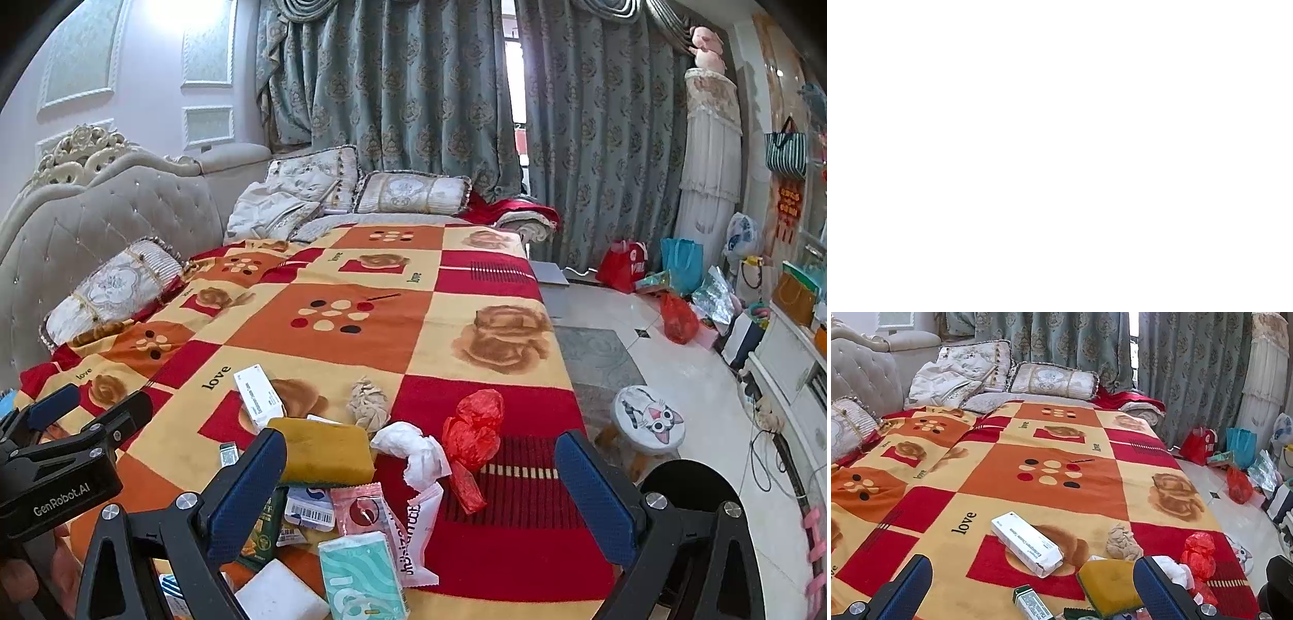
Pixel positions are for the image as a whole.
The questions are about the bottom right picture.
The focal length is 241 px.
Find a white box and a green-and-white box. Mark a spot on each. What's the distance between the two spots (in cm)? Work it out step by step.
White box: pixel (1025, 544), depth: about 33.1 cm
Green-and-white box: pixel (1037, 615), depth: about 23.8 cm
Offset in the image plane: about 6.3 cm
Depth offset = 33.1 - 23.8 = 9.3 cm
Distance = sqrt(offset in the image plane^2 + depth offset^2) = sqrt(6.3^2 + 9.3^2) = 11.2 cm
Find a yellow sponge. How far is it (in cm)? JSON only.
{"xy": [1112, 586], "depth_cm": 22.7}
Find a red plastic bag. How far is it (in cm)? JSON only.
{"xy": [1200, 553], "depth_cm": 28.1}
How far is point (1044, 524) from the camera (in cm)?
39.7
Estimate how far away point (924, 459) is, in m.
0.833
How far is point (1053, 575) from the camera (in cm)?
31.1
